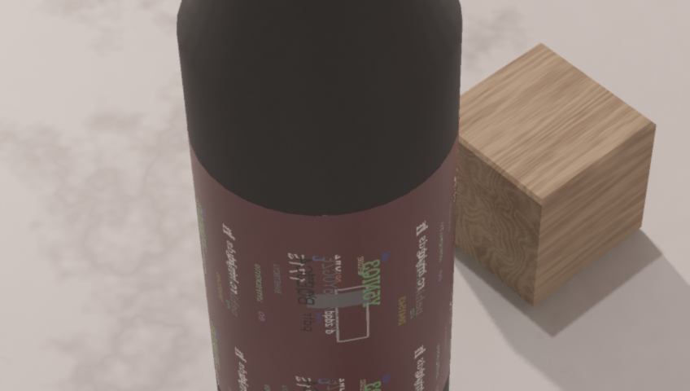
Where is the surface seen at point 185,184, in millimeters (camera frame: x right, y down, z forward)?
(-60, -4, 717)

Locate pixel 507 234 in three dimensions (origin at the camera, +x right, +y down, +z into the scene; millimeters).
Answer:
(57, 13, 660)

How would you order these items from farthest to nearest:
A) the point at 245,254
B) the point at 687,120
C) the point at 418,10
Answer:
1. the point at 687,120
2. the point at 245,254
3. the point at 418,10

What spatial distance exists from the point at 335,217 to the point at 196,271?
7.54 inches

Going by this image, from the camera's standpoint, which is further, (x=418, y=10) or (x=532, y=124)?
(x=532, y=124)

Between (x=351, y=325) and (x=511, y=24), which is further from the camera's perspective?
(x=511, y=24)

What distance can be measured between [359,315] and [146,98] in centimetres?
23.7

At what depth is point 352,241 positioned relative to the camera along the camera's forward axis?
0.513m

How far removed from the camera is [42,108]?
0.746 metres

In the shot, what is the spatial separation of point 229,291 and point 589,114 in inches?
6.78

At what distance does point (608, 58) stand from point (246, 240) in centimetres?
28.0

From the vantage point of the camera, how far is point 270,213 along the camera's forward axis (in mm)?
508

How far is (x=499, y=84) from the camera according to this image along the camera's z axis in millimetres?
670

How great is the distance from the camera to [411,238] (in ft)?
1.720

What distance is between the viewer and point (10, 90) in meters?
0.753

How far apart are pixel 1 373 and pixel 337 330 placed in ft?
0.551

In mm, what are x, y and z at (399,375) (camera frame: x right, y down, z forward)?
(16, 54, 567)

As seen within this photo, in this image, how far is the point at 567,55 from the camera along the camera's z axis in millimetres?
760

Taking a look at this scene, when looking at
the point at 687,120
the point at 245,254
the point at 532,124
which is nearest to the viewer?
the point at 245,254

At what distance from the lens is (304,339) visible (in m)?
0.545

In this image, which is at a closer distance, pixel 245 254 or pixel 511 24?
pixel 245 254

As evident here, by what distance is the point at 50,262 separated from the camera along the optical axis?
0.692 meters

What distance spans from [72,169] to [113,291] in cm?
6.3
